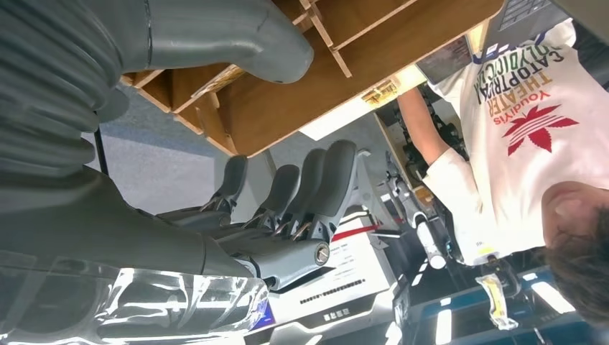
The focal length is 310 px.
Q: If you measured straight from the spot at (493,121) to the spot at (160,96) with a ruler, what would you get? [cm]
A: Around 82.7 centimeters
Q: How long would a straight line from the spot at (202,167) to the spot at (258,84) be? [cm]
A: Around 205.6 centimeters
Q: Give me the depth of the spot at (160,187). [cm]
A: Around 218.3 centimeters
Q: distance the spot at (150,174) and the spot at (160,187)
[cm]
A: Around 23.2 centimeters
